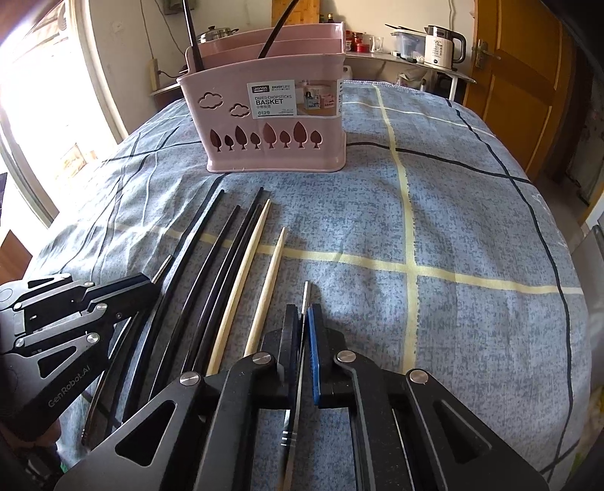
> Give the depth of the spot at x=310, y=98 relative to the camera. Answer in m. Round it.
Depth: 0.15 m.
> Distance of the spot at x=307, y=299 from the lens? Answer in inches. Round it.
Looks like 5 in.
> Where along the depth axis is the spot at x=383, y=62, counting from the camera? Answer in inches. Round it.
Close to 40 in.
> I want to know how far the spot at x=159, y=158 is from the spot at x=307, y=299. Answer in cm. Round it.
I get 29 cm.
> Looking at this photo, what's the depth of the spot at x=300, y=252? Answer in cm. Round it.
I'd say 15 cm.
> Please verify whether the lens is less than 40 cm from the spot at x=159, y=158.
Yes
